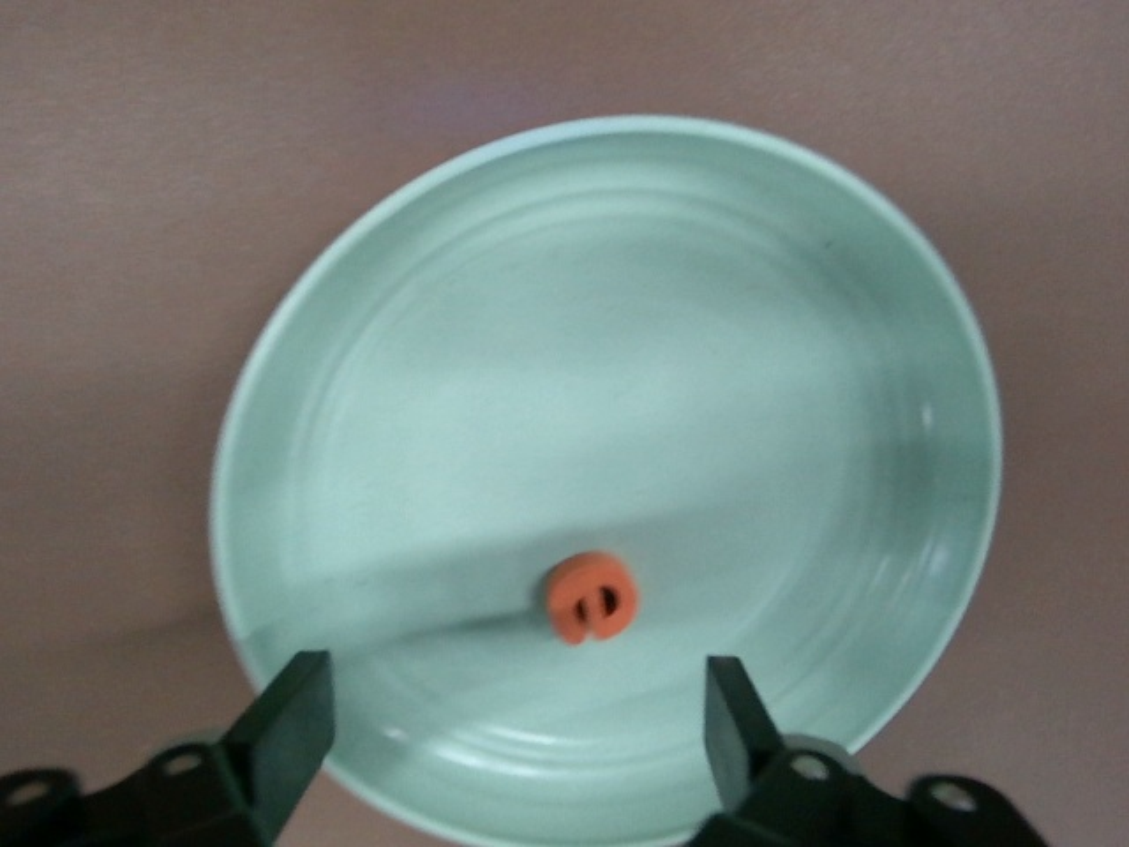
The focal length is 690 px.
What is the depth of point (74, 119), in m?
0.150
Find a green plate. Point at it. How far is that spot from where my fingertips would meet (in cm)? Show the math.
Where the fingertips would meet: pixel (523, 675), depth ≈ 16.4 cm
Green plate: pixel (657, 343), depth ≈ 17.7 cm
Forward = object depth − fingertip depth = 17.7 − 16.4 = 1.3 cm
Right of the fingertips ≈ 3.4 cm
Down from the fingertips ≈ -8.1 cm
Distance = √(forward² + right² + down²) = √(1.3² + 3.4² + (-8.1)²) = 8.9 cm
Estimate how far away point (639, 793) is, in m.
0.206
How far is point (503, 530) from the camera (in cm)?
18.6
